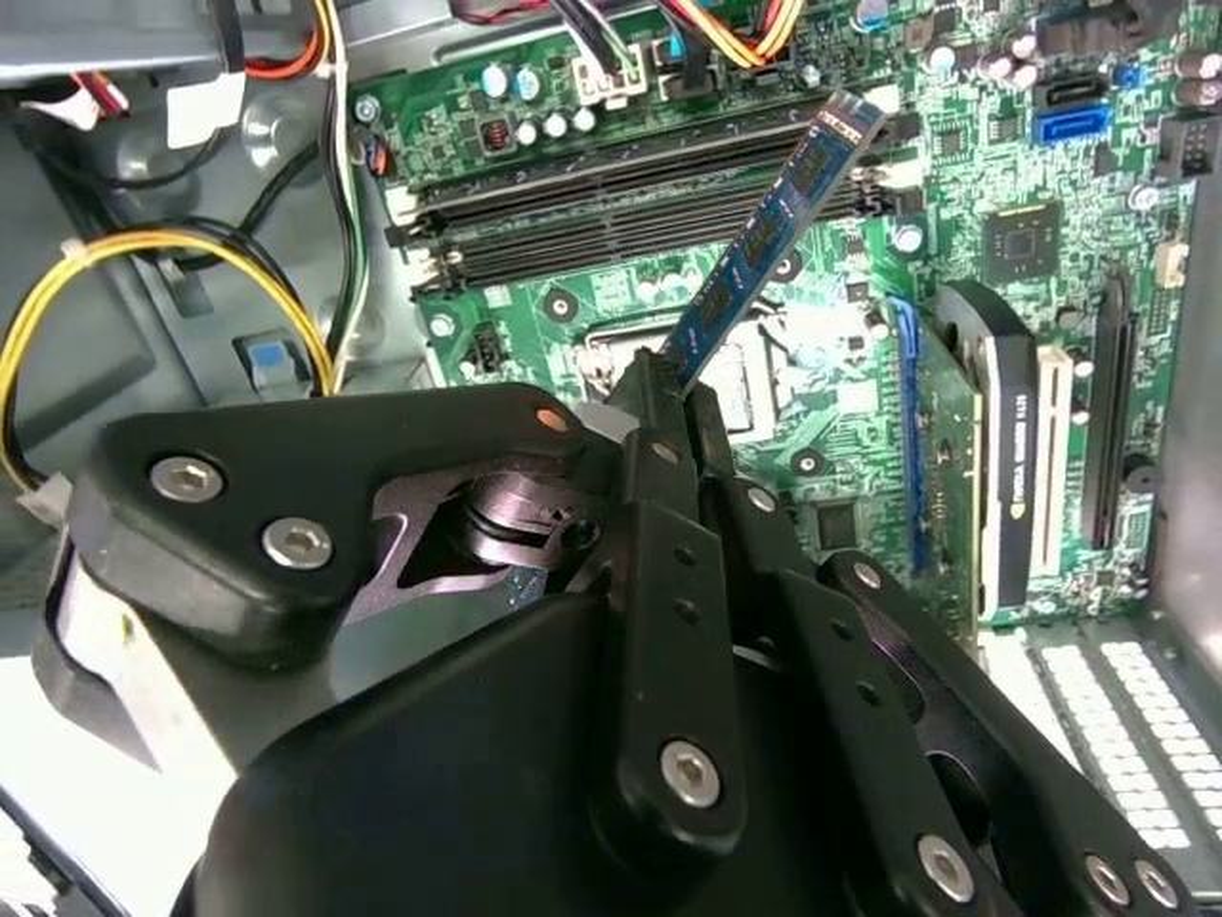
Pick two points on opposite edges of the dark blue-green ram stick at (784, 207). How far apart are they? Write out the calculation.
True size ≈ 6.2 cm
Edges: (674, 359), (862, 102)
Size in pixels = √((862 - 674)² + (359 - 102)²) = 318 px
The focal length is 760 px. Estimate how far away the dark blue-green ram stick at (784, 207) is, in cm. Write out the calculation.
Distance = focal length × true size / size in pixels = 760 × 6.2 / 318 = 14.8 cm
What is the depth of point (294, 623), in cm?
7.0
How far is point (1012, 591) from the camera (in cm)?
21.2
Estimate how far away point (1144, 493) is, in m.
0.260
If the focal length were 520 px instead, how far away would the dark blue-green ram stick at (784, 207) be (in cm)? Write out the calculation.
Distance = focal length × true size / size in pixels = 520 × 6.2 / 318 = 10.1 cm
